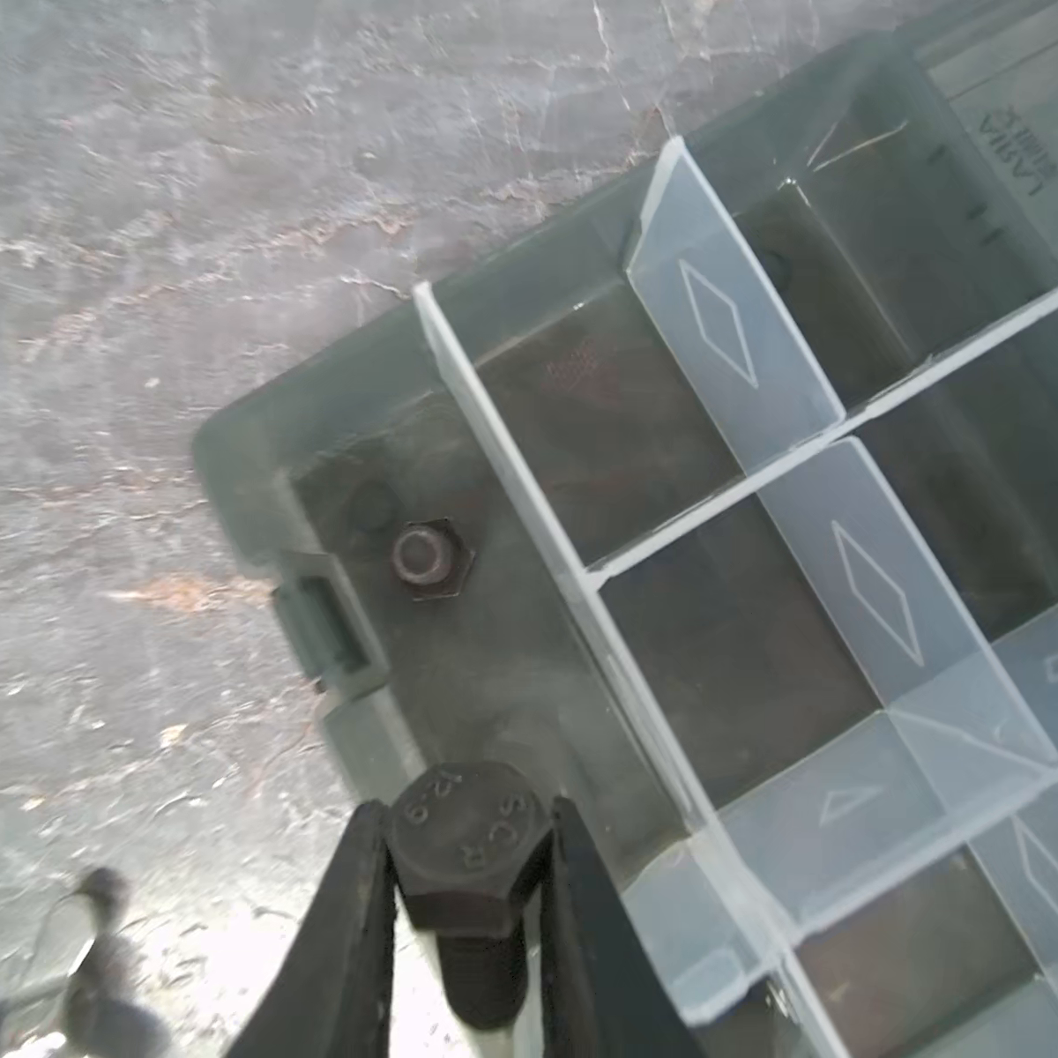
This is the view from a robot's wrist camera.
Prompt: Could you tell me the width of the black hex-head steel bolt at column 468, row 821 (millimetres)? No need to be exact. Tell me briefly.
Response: 17 mm

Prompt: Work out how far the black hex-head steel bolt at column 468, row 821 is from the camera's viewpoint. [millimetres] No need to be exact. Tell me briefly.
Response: 82 mm, roughly.

